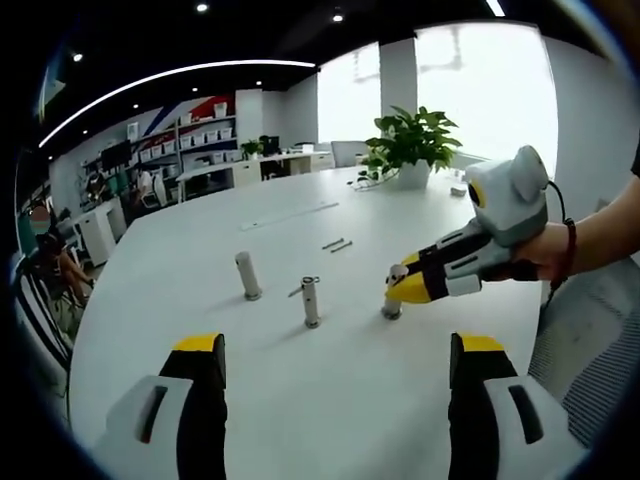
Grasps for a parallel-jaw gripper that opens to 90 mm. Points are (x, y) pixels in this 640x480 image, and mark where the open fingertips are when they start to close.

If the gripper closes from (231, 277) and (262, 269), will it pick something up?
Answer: Yes

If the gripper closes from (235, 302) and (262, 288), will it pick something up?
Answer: No

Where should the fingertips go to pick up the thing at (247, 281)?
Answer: [[233, 279], [262, 271]]

